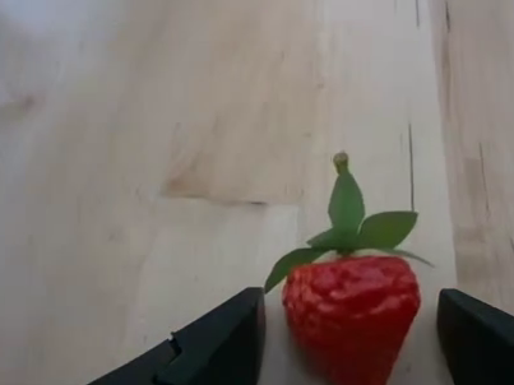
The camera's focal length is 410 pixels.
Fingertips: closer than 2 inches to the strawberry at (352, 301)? yes
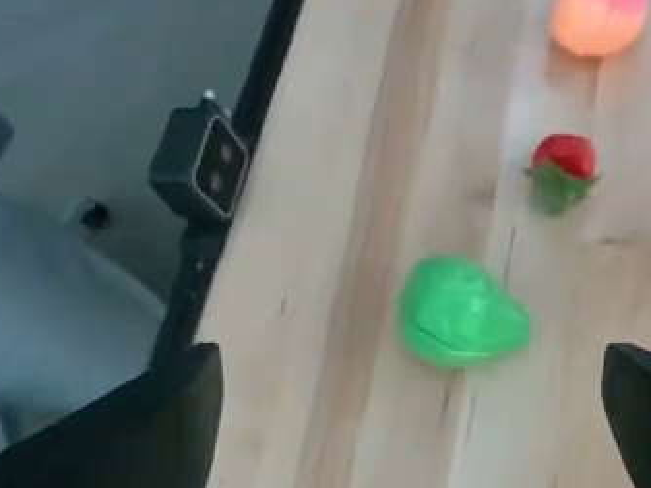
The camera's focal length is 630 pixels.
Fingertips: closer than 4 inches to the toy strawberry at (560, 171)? no
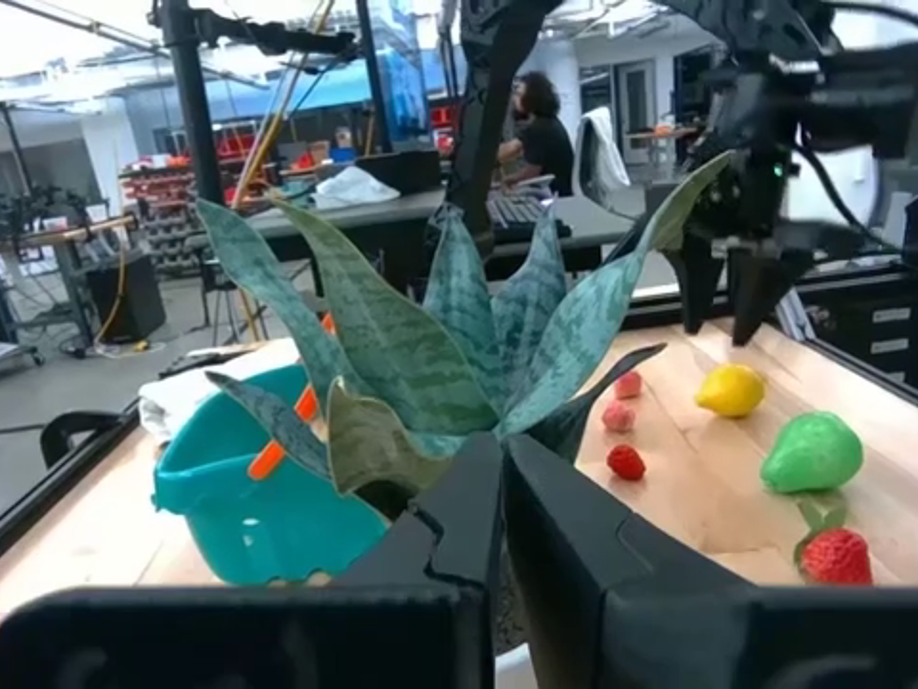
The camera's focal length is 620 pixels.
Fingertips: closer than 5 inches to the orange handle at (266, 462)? no
